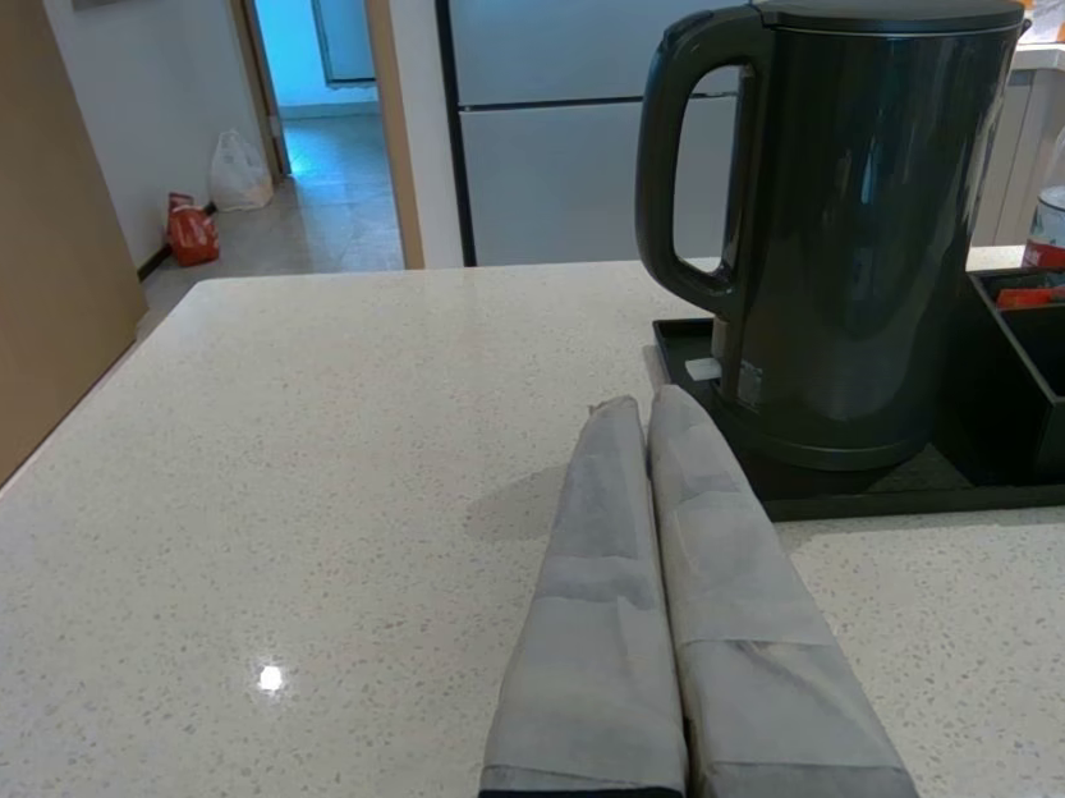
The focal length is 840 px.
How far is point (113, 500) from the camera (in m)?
0.51
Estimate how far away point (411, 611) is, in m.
0.42
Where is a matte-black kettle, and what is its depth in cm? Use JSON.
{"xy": [870, 93], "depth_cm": 39.2}
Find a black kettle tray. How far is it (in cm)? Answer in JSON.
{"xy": [944, 481], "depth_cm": 49.8}
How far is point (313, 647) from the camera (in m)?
0.40
